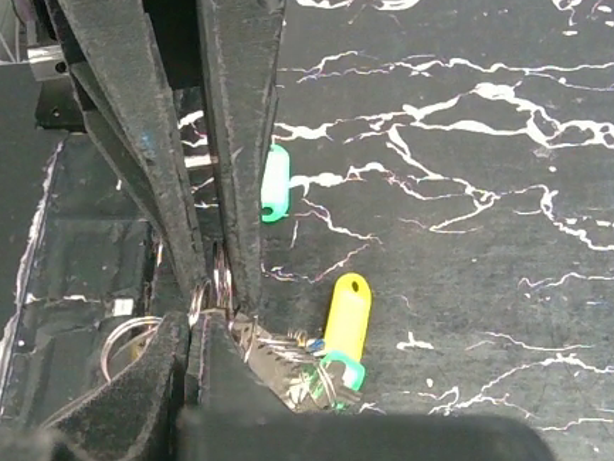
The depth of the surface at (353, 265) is 32.1 centimeters.
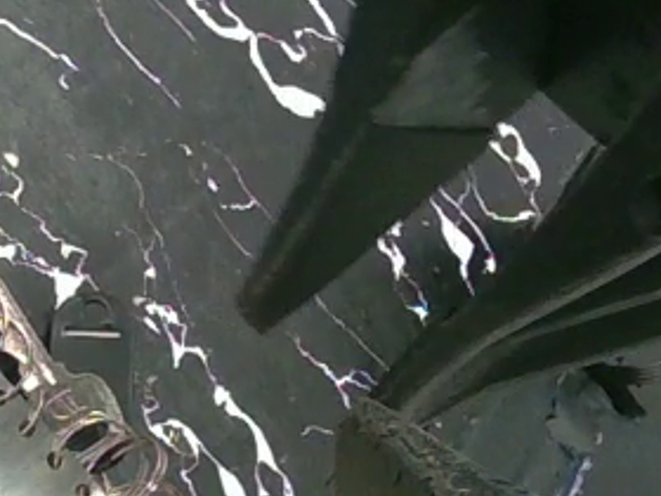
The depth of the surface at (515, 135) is 47.8 centimeters.
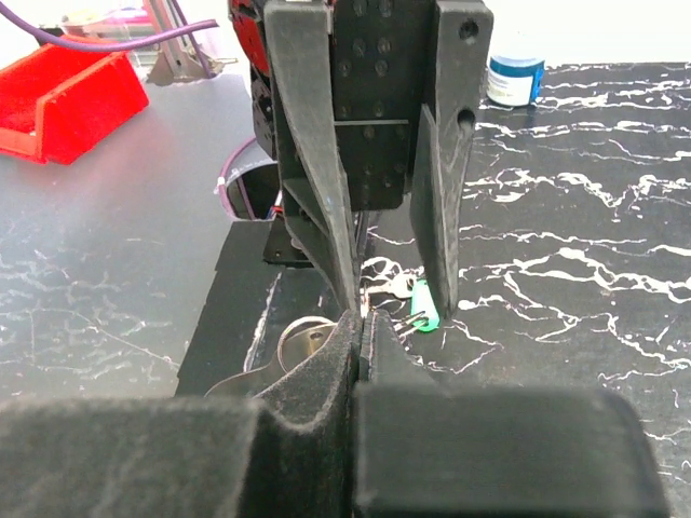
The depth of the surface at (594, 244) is 39.6 centimeters.
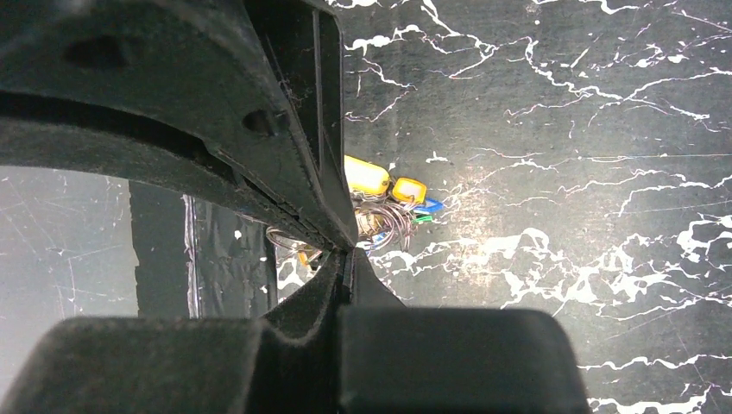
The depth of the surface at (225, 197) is 9.6 centimeters.
